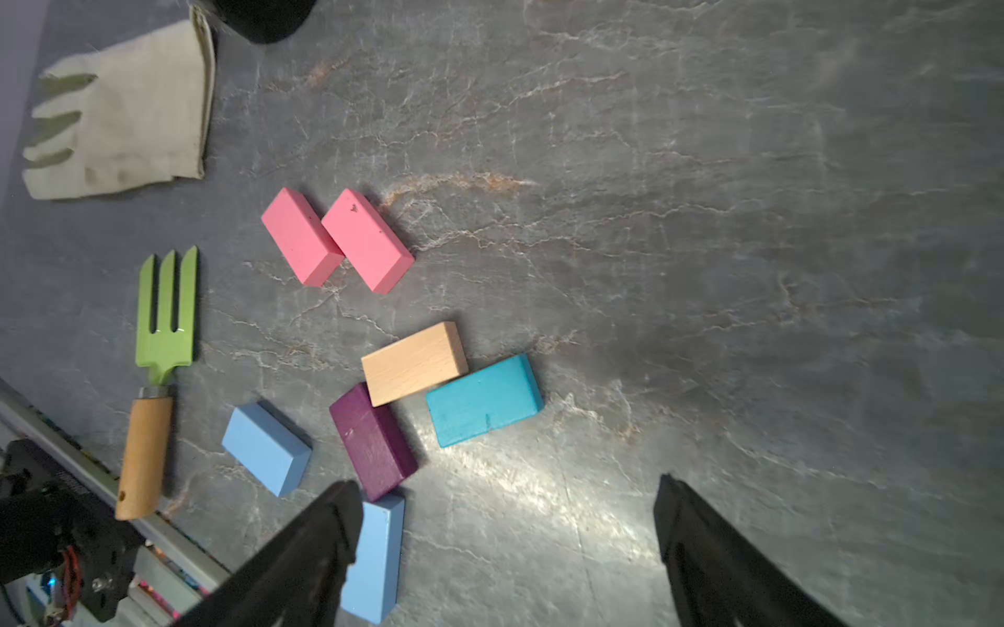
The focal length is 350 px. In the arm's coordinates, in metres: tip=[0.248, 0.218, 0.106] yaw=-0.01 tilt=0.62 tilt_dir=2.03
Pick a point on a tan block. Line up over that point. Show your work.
Tan block: at (423, 360)
Going straight down, the gripper lands at: (560, 425)
Gap right in the image ≈ -0.074 m
Gap up in the image ≈ 0.031 m
Image right, in the arm's axes = (cos(yaw), sin(yaw)) = (cos(-0.01), sin(-0.01)) = (1.000, -0.010)
Image up, in the arm's axes = (-sin(yaw), cos(yaw)) = (0.010, 1.000)
Move = gap right × image right + gap up × image up = -0.074 × (1.000, -0.010) + 0.031 × (0.010, 1.000) = (-0.074, 0.032) m
New position = tip + move = (0.248, 0.218) + (-0.074, 0.032) = (0.174, 0.250) m
Length of the move = √((-0.074)² + 0.032²) = 0.081 m
Lined up before the move (within 0.02 m)? 0.081 ≥ 0.02, so no
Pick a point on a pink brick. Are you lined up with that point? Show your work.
Pink brick: at (311, 253)
Going straight down, the gripper lands at: (560, 425)
Gap right in the image ≈ -0.157 m
Gap up in the image ≈ 0.092 m
Image right, in the arm's axes = (cos(yaw), sin(yaw)) = (cos(-0.01), sin(-0.01)) = (1.000, -0.010)
Image up, in the arm's axes = (-sin(yaw), cos(yaw)) = (0.010, 1.000)
Move = gap right × image right + gap up × image up = -0.157 × (1.000, -0.010) + 0.092 × (0.010, 1.000) = (-0.156, 0.094) m
New position = tip + move = (0.248, 0.218) + (-0.156, 0.094) = (0.092, 0.312) m
Length of the move = √((-0.156)² + 0.094²) = 0.182 m
Lined up (within 0.02 m)? 0.182 ≥ 0.02, so no
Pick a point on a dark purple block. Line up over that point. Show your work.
Dark purple block: at (374, 442)
Going straight down, the gripper lands at: (560, 425)
Gap right in the image ≈ -0.107 m
Gap up in the image ≈ -0.015 m
Image right, in the arm's axes = (cos(yaw), sin(yaw)) = (cos(-0.01), sin(-0.01)) = (1.000, -0.010)
Image up, in the arm's axes = (-sin(yaw), cos(yaw)) = (0.010, 1.000)
Move = gap right × image right + gap up × image up = -0.107 × (1.000, -0.010) + (-0.015) × (0.010, 1.000) = (-0.107, -0.014) m
New position = tip + move = (0.248, 0.218) + (-0.107, -0.014) = (0.141, 0.204) m
Length of the move = √((-0.107)² + (-0.014)²) = 0.108 m
Lined up before the move (within 0.02 m)? 0.108 ≥ 0.02, so no
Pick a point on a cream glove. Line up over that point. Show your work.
Cream glove: at (123, 120)
Going straight down, the gripper lands at: (560, 425)
Gap right in the image ≈ -0.375 m
Gap up in the image ≈ 0.214 m
Image right, in the arm's axes = (cos(yaw), sin(yaw)) = (cos(-0.01), sin(-0.01)) = (1.000, -0.010)
Image up, in the arm's axes = (-sin(yaw), cos(yaw)) = (0.010, 1.000)
Move = gap right × image right + gap up × image up = -0.375 × (1.000, -0.010) + 0.214 × (0.010, 1.000) = (-0.373, 0.218) m
New position = tip + move = (0.248, 0.218) + (-0.373, 0.218) = (-0.125, 0.436) m
Length of the move = √((-0.373)² + 0.218²) = 0.432 m
Lined up before the move (within 0.02 m)? 0.432 ≥ 0.02, so no
